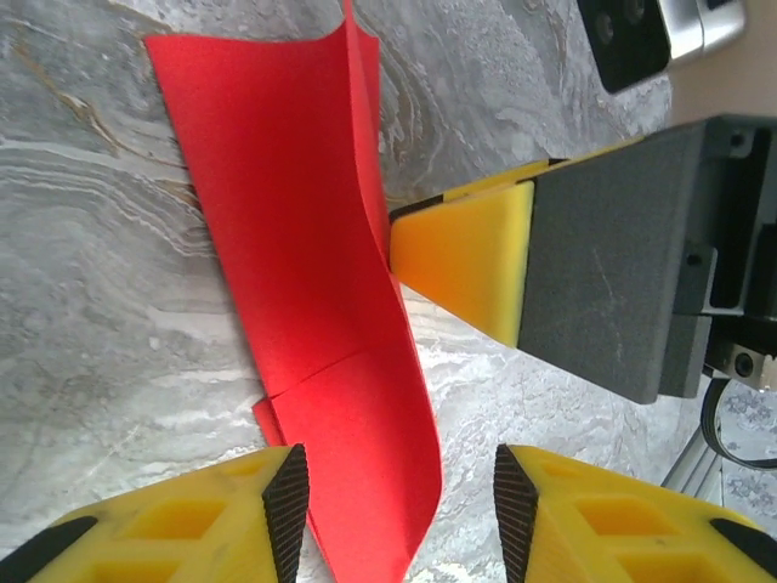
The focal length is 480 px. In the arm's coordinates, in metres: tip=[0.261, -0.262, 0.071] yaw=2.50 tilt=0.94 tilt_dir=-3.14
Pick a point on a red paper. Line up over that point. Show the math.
Red paper: pixel (276, 120)
Where the gripper would land: (245, 427)
Offset right in the image ≈ 0.003 m
Offset up in the image ≈ 0.086 m
Image right, in the arm's axes = (cos(yaw), sin(yaw)) = (cos(2.50), sin(2.50)) = (-0.801, 0.598)
Image up, in the arm's axes = (-sin(yaw), cos(yaw)) = (-0.598, -0.801)
Move = offset right × image right + offset up × image up = 0.003 × (-0.801, 0.598) + 0.086 × (-0.598, -0.801) = (-0.054, -0.067) m
New position = tip + move = (0.261, -0.262) + (-0.054, -0.067) = (0.207, -0.329) m
Distance to move = √((-0.054)² + (-0.067)²) = 0.086 m
Lined up already (within 0.02 m)? 0.086 ≥ 0.02, so no
